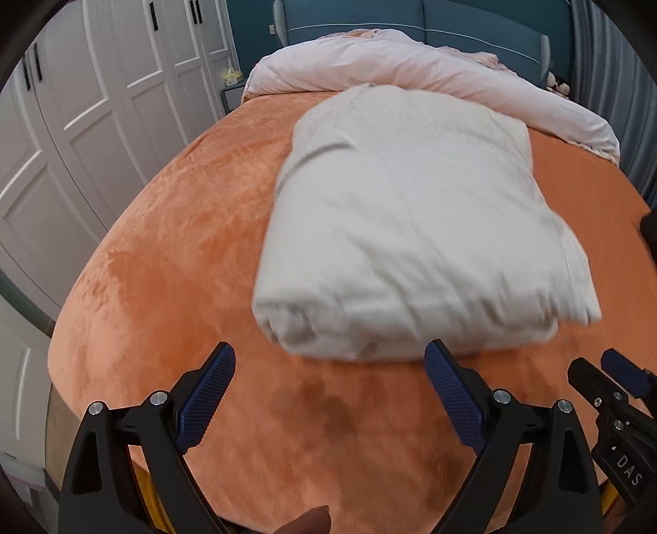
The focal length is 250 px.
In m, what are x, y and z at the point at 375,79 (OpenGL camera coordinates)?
(0.161, 0.683, -0.679)

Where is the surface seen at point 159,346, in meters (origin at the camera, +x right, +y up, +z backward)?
(-0.173, -0.071, -0.210)

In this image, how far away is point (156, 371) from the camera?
0.193 meters

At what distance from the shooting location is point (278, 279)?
13.8cm

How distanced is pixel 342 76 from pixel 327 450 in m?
0.998

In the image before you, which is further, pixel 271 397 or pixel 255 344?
pixel 255 344

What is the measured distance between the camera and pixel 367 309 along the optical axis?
12.6 centimetres

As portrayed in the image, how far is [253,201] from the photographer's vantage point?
34.3cm

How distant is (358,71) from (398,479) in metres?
1.014

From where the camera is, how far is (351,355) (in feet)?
0.546

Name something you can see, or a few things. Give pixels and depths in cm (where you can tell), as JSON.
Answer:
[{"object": "orange bed cover", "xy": [172, 287], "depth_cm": 25.7}, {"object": "large white garment", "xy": [410, 222]}]

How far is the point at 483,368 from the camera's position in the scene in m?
0.175

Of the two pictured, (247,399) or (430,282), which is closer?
(430,282)

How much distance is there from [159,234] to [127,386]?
0.231m

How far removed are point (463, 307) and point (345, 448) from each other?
12.7 cm

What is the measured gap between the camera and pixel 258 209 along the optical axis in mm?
330

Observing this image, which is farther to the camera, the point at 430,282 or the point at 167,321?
the point at 167,321

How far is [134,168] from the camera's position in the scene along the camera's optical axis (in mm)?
878
